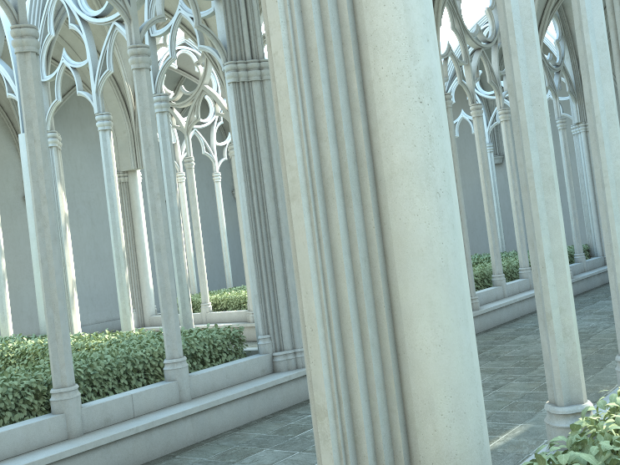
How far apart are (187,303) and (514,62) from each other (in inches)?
276

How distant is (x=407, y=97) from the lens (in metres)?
2.31

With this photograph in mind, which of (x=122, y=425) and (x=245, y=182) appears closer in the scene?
(x=122, y=425)

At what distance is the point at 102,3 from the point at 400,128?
1507 centimetres

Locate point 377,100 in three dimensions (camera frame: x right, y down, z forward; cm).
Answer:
(21, -42, 233)

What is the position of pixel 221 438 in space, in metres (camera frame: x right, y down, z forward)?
(-0.87, 2.03, 7.38)

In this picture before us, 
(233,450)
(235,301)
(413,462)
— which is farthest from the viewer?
(235,301)

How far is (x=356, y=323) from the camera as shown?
2318 millimetres

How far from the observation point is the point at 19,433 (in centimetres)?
629

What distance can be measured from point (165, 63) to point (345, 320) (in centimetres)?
823

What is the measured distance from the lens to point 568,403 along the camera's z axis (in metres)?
3.78

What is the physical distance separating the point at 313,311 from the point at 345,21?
3.05 feet

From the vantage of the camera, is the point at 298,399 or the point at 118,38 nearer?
the point at 298,399

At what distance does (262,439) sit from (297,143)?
211 inches

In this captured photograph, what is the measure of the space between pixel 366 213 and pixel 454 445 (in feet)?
2.53

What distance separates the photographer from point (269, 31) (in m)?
2.33

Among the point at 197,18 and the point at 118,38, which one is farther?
the point at 118,38

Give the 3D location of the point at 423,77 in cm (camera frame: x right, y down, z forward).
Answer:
(36, -49, 232)

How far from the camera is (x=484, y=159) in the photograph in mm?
13889

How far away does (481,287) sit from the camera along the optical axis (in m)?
14.0

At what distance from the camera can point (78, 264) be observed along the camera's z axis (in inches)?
845

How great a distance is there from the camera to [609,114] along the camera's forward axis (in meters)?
4.81

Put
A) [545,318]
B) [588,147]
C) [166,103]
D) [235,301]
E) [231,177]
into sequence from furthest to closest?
[231,177] > [588,147] > [235,301] > [166,103] > [545,318]
